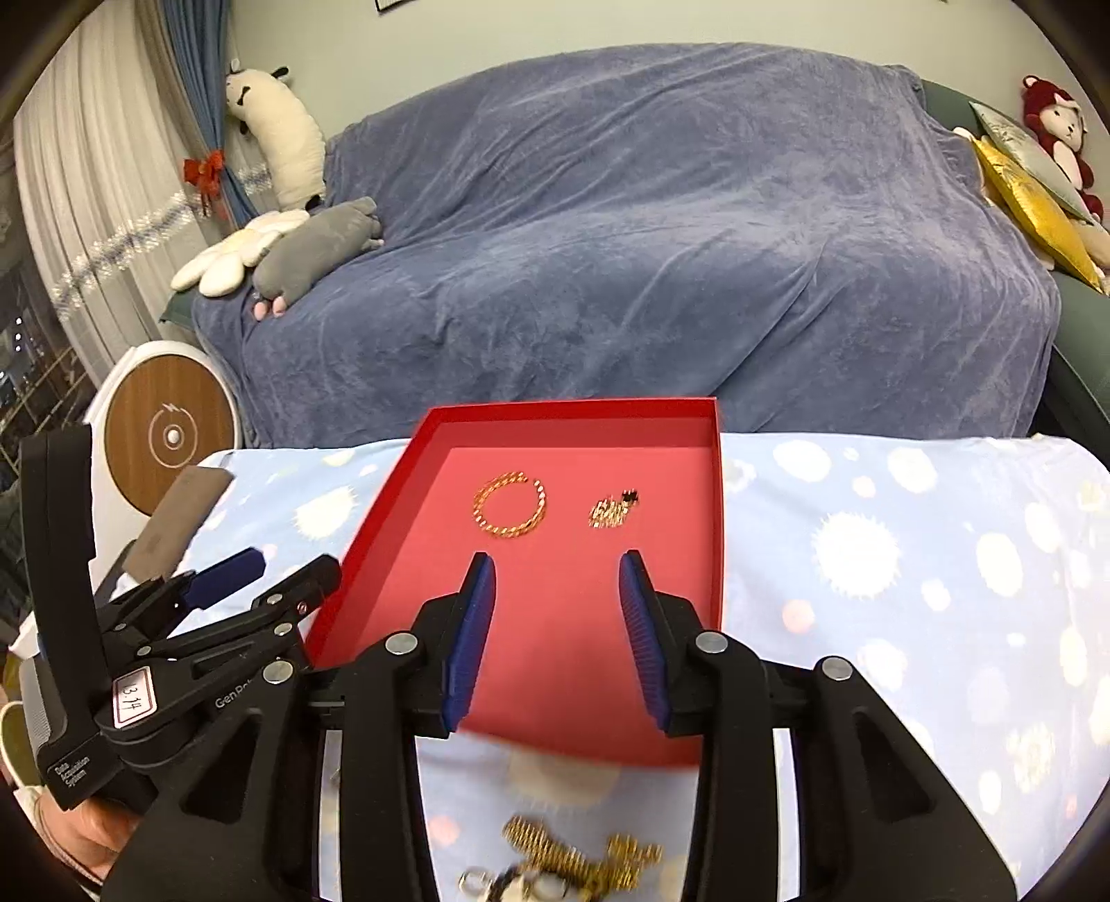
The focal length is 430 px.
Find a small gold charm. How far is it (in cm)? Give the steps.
Position in the image: (610, 512)
Edges: (590, 519), (635, 504)
Size in the image = √((635 - 590)² + (519 - 504)²) = 47 px
Physical size ≈ 3.5 cm
Depth = focal length · physical size / size in the image = 430 · 3.5 / 47 = 32.0 cm
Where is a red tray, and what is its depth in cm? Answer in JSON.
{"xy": [556, 684], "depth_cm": 22.2}
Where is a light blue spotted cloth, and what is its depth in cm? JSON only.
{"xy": [907, 549], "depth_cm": 21.6}
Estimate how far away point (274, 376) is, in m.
0.946
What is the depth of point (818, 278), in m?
0.577
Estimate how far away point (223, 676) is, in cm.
8.3
